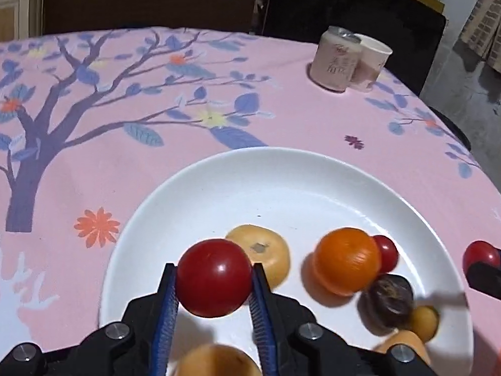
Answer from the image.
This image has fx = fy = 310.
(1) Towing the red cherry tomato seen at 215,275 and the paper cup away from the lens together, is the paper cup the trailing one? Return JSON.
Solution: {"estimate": "no"}
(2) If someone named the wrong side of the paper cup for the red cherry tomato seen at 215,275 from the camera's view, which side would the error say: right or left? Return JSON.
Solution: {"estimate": "right"}
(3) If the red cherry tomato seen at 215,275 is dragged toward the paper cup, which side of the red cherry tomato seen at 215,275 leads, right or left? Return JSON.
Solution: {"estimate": "right"}
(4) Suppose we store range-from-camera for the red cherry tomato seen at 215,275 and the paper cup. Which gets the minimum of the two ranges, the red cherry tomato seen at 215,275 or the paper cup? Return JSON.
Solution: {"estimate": "the red cherry tomato"}
